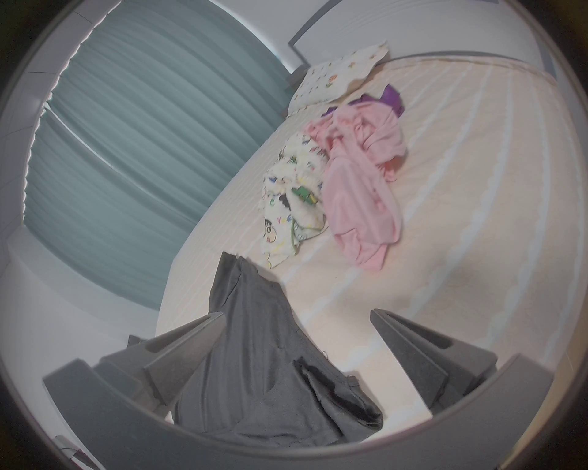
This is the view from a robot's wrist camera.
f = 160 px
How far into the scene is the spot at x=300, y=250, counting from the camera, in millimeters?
267
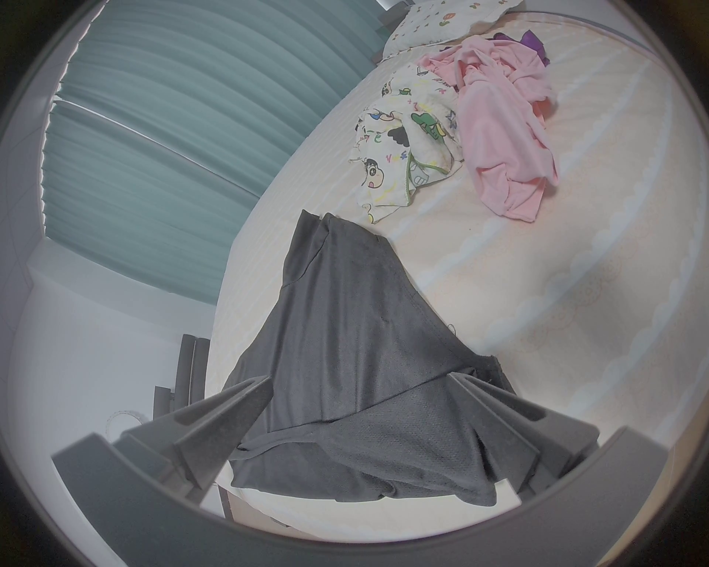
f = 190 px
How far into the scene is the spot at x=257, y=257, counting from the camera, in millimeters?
595
